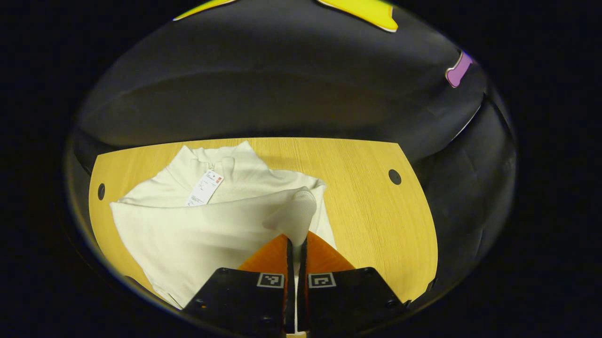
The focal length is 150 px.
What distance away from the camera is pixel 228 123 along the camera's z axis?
302 millimetres

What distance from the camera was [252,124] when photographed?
1.066ft

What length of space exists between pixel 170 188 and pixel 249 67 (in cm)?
32.0

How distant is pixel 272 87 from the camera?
25.0cm

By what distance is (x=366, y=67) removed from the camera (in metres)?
0.230

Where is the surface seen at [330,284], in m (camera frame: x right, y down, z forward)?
(0.015, 0.064, 0.055)

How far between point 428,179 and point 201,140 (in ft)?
2.991

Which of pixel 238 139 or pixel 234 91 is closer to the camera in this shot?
pixel 234 91

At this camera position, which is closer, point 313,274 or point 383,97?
point 313,274

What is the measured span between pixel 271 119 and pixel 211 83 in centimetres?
17.1

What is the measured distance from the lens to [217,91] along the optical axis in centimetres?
22.1

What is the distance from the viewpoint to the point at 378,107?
0.325m

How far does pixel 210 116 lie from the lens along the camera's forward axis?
0.267 metres

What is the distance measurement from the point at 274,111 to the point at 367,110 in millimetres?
240

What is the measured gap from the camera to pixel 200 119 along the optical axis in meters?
0.262

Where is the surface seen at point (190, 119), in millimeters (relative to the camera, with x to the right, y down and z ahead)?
(-247, -138, 252)

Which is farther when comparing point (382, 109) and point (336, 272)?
point (382, 109)

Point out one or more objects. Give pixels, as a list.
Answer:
- paper tag (205,188)
- wooden table (371,211)
- cream-white garment (202,220)
